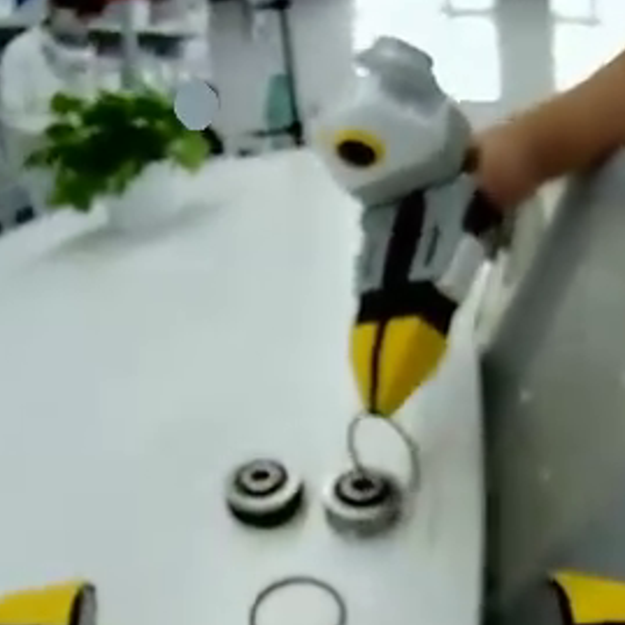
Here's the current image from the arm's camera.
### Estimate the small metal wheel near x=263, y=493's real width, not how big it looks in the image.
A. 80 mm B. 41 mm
B

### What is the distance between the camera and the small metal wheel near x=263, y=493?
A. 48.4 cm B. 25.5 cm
B

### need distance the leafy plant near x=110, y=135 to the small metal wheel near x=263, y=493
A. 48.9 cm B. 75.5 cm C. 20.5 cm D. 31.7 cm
B

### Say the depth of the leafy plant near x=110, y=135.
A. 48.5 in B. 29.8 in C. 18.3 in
B

